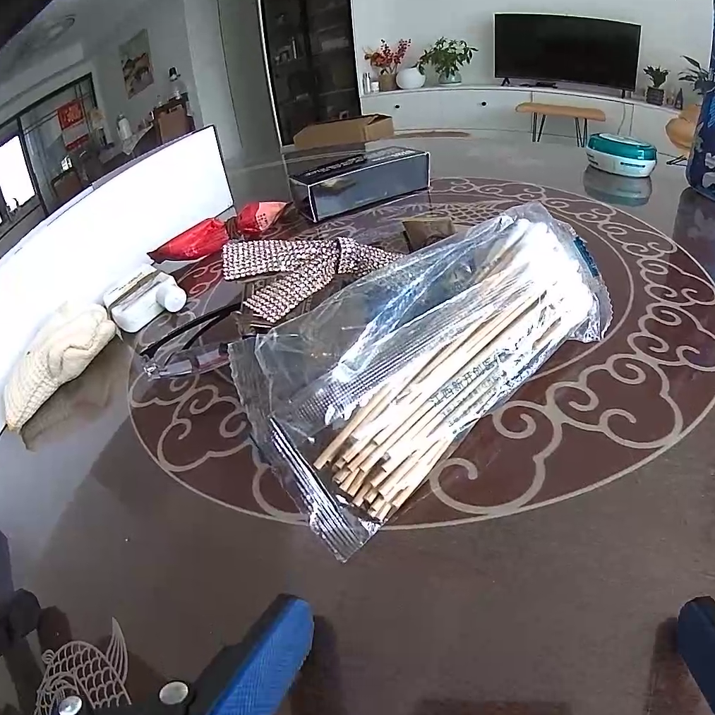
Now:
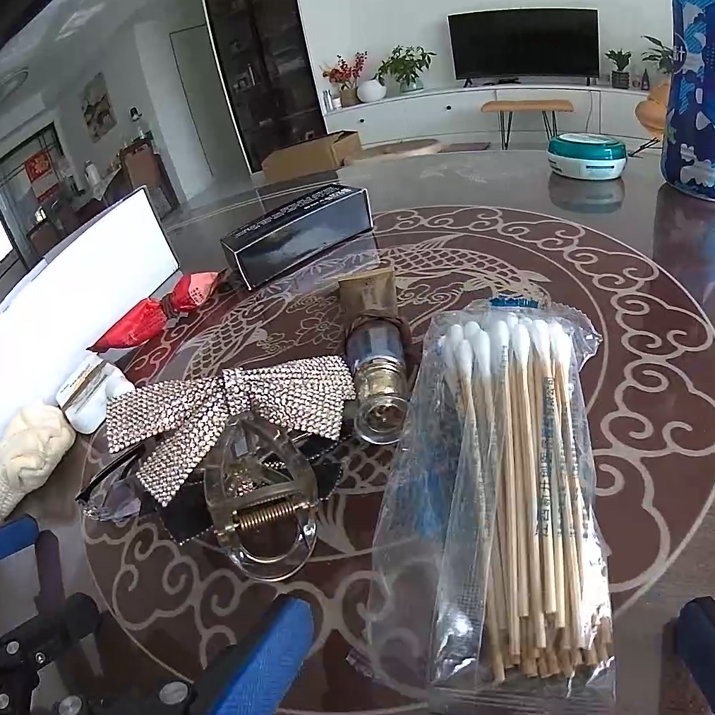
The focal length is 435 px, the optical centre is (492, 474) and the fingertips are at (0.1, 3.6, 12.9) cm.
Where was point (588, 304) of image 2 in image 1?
[617, 262]
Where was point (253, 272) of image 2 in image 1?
[319, 207]
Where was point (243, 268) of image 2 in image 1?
[313, 200]
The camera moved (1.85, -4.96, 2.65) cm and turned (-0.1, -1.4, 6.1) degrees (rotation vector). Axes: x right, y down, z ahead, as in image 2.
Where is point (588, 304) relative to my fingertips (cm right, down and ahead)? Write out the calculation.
Match in image 1: (617, 262)
Lens distortion: too large to triangulate
Depth by eye ~ 19.8 cm
Right of the camera ~ 4.7 cm
Down from the camera ~ -8.3 cm
From the fingertips = (right, down, depth) - fingertips = (4.7, -8.3, 19.8) - (0.1, 3.6, 12.9) = (4.6, -11.9, 6.9) cm
Between the fingers? no
